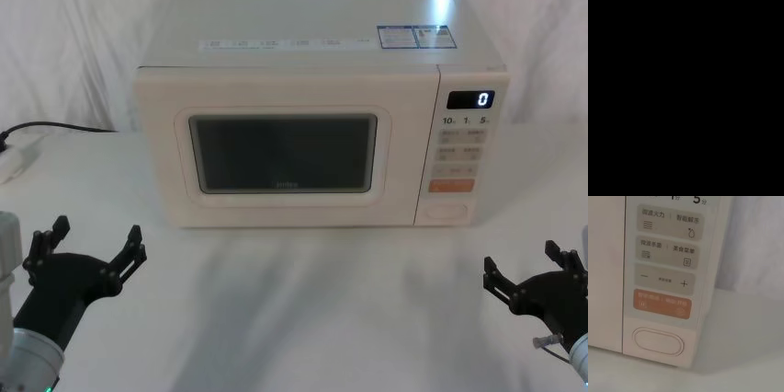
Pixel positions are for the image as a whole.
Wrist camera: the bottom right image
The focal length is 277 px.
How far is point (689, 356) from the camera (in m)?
0.300
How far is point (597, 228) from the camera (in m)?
0.250
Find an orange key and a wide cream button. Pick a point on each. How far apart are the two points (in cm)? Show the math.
Orange key: at (663, 303), depth ≈ 27.3 cm
Wide cream button: at (659, 342), depth ≈ 29.8 cm
Difference across the image ≈ 4.1 cm
Depth difference = 29.8 - 27.3 = 2.5 cm
Straight-line distance = √(difference across the image² + depth difference²) = √(4.1² + 2.5²) = 4.8 cm
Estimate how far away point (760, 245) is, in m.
0.560
